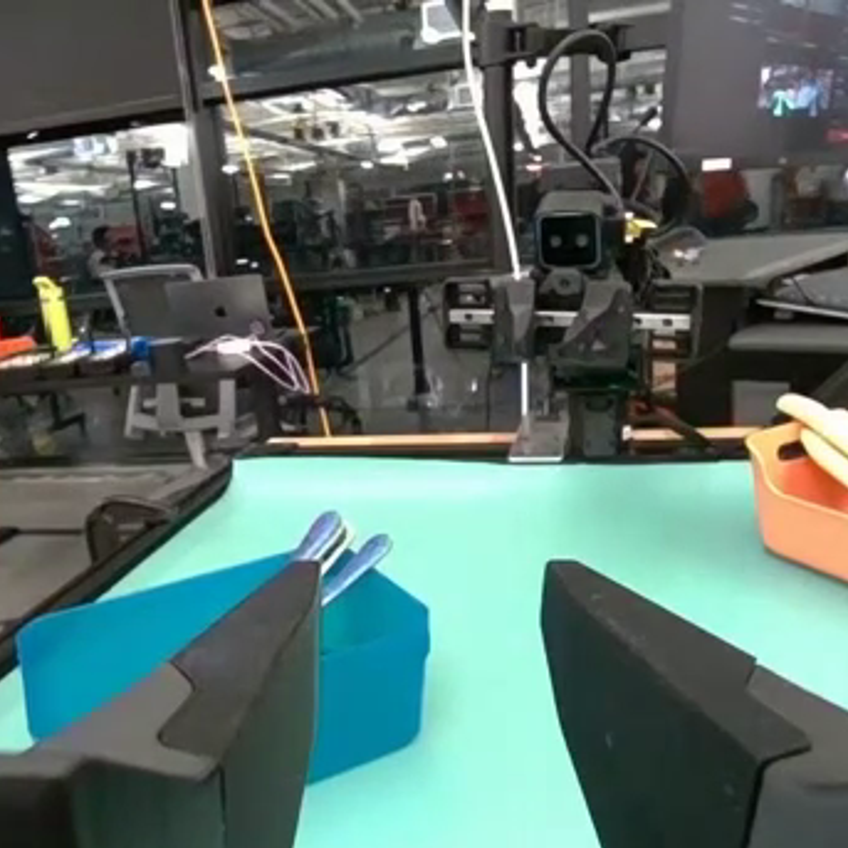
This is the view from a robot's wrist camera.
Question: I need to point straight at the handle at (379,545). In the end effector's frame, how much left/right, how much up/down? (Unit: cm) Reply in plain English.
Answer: To center the handle at (379,545) on the tool axis, the gripper moves 0.2 centimetres to the right and 14.8 centimetres down.

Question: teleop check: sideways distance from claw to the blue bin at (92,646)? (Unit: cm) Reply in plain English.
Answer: Centering the tool tip on the blue bin at (92,646) calls for a sideways translation of 15.5 centimetres to the left.

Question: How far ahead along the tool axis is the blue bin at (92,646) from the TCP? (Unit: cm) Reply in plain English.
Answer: The forward distance from the fingertips along the gripper's pointing direction to the blue bin at (92,646) is 27.6 centimetres.

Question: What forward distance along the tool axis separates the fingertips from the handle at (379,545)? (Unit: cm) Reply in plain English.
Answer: The along-axis distance from the fingertips to the handle at (379,545) works out to 31.1 centimetres.

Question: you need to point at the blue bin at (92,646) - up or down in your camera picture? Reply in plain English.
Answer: In the wrist camera image, pointing straight at the blue bin at (92,646) requires the gripper to move down.

